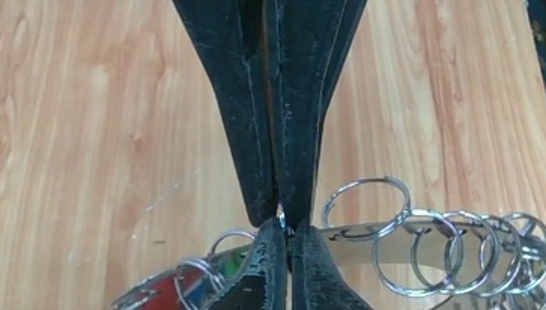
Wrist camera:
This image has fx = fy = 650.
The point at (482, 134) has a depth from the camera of 391 millimeters.
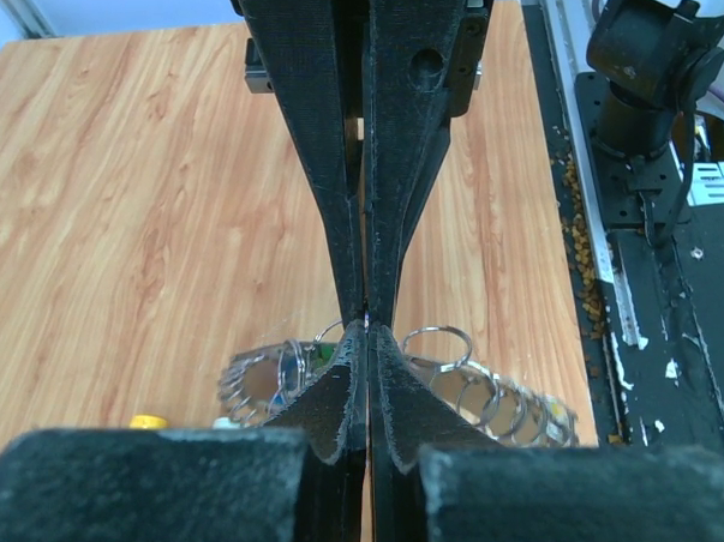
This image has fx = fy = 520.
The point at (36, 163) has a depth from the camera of 585 millimeters.
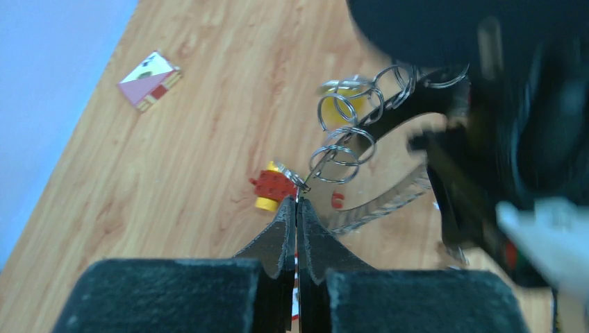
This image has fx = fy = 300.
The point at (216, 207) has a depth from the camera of 411 millimeters.
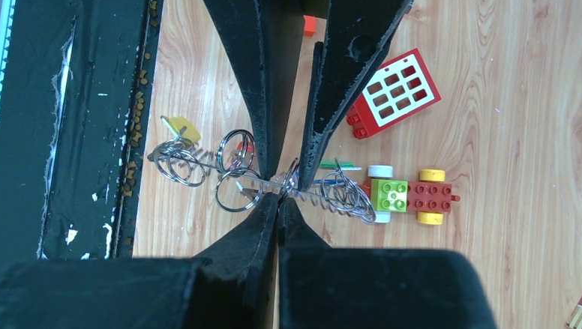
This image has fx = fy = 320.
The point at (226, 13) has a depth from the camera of 93 millimeters.
